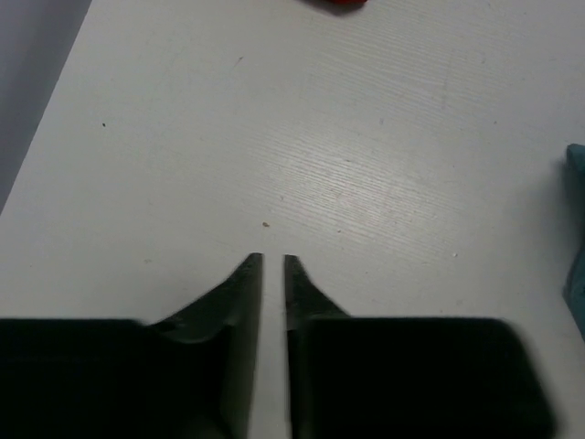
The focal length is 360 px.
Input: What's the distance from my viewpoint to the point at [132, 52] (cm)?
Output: I'd say 36.2 centimetres.
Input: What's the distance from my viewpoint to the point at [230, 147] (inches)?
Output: Looks like 13.9 inches.
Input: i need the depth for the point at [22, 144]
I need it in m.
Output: Maybe 0.358 metres.
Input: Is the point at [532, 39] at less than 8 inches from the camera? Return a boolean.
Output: False
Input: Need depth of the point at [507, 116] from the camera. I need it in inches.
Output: The depth is 13.9 inches.
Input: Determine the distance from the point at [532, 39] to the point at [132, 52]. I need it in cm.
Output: The distance is about 40.4 centimetres.
